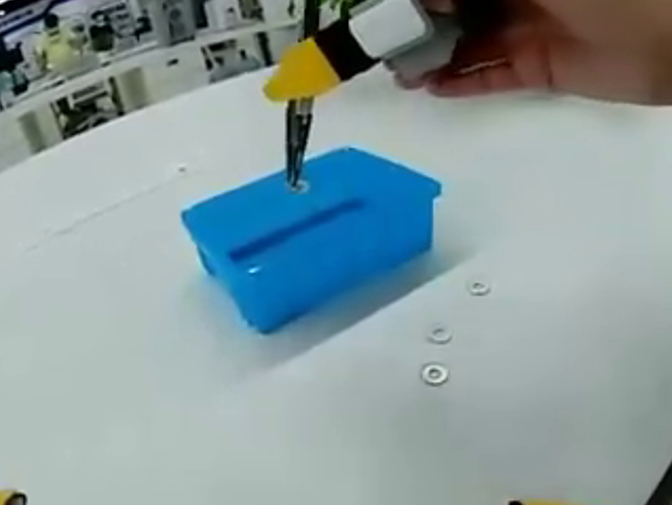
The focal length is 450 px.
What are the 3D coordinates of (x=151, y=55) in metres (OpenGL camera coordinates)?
(-1.019, 1.155, -2.226)

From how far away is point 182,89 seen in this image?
2.40m

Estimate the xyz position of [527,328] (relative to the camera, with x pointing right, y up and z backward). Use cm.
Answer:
(12.3, -4.6, -26.4)

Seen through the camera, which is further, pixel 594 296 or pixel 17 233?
pixel 17 233

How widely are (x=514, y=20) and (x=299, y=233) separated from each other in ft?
0.82

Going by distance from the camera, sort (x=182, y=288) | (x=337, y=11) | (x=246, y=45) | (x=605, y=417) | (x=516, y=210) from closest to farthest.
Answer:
(x=605, y=417) → (x=182, y=288) → (x=516, y=210) → (x=337, y=11) → (x=246, y=45)

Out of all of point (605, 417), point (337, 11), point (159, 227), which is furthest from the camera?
point (337, 11)

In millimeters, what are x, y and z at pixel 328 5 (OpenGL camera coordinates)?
(1, 421, -676)

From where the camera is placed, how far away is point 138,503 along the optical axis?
0.615 feet

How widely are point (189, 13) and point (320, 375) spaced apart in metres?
3.16

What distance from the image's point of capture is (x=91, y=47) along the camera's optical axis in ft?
12.93

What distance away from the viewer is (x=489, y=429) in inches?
8.20

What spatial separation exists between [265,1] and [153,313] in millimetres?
3308

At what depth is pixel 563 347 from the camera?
0.807 ft

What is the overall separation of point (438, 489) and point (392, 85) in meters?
0.73

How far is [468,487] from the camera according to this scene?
184 mm

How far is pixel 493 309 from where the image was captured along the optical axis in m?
0.28

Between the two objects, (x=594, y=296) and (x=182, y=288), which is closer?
(x=594, y=296)

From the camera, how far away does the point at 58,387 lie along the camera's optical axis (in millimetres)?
259

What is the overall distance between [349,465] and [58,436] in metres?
0.18

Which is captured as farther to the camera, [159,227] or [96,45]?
[96,45]

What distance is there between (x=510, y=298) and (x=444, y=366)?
7.6 centimetres

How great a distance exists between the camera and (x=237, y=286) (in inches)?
10.36
